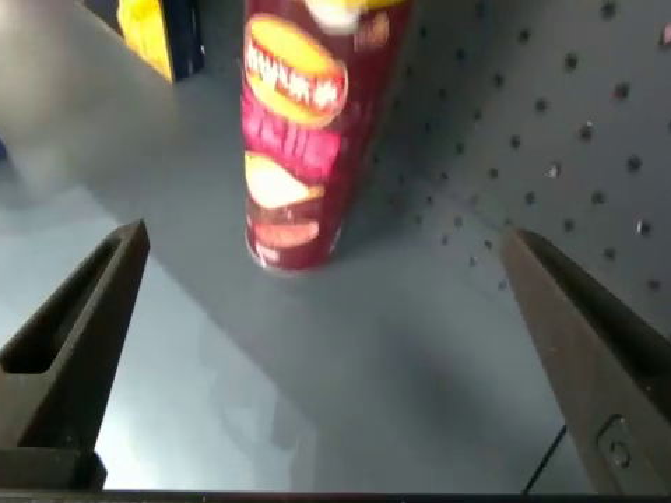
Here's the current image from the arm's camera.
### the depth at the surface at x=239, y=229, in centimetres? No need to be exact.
35cm

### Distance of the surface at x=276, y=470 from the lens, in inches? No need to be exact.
11in

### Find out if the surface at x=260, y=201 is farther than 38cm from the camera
no

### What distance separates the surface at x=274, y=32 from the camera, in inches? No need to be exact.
7in

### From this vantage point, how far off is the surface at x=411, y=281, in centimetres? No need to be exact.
35cm

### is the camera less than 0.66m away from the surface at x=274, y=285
yes

